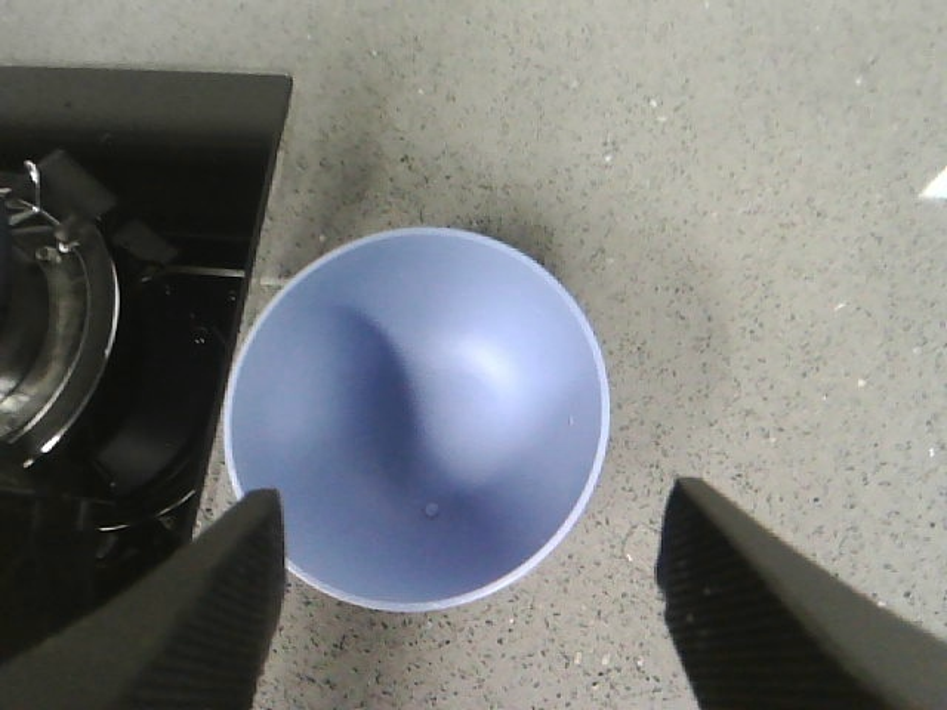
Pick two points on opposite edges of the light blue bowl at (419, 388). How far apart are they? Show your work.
Real size ≈ 14.8 cm
Edge pixels: (316, 263), (525, 573)
Apparent size = √((525 − 316)² + (573 − 263)²) = 374 px
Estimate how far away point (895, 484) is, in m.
0.321
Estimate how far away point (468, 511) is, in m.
0.318
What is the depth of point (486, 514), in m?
0.311
